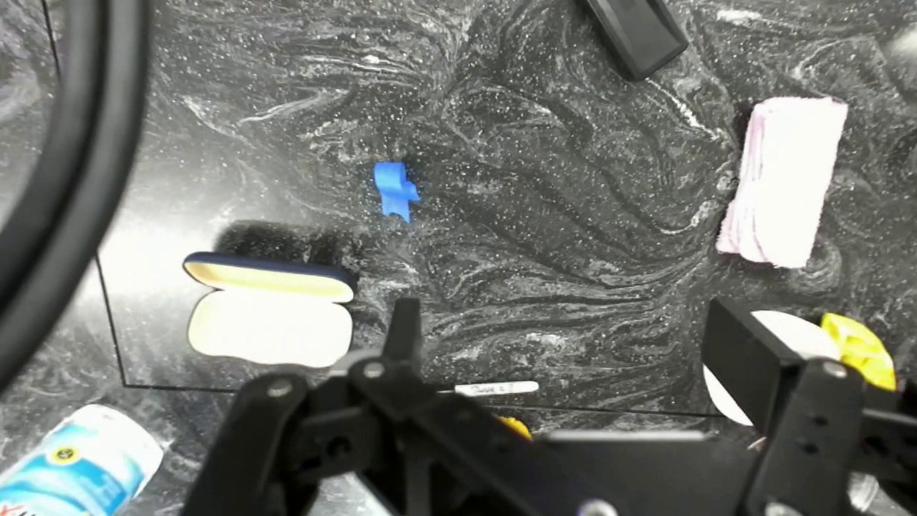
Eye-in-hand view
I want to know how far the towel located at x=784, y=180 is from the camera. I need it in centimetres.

44.8 cm or so.

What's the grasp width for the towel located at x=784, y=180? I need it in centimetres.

Roughly 7.4 cm.

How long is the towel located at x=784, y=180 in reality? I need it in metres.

I'd say 0.143 m.

